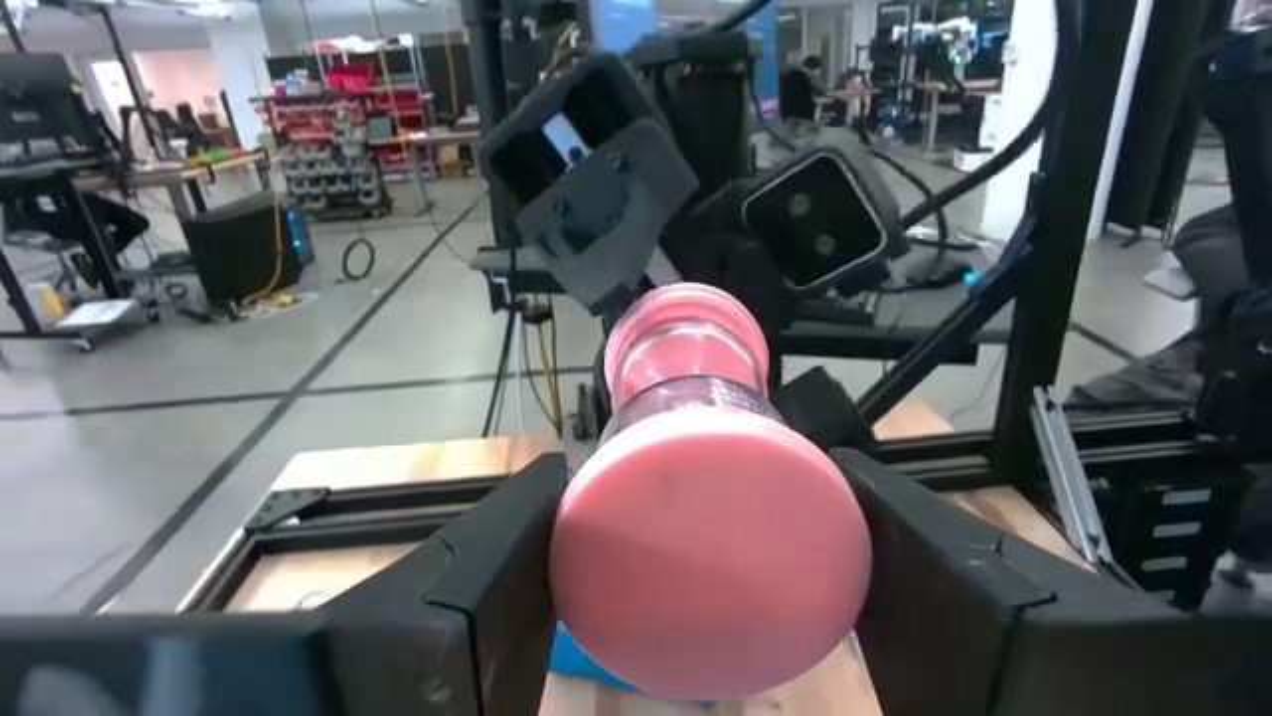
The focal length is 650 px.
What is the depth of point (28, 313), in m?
3.327
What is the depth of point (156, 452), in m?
2.416
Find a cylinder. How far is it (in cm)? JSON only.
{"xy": [708, 522], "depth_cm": 8.0}
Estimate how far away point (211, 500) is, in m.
2.114
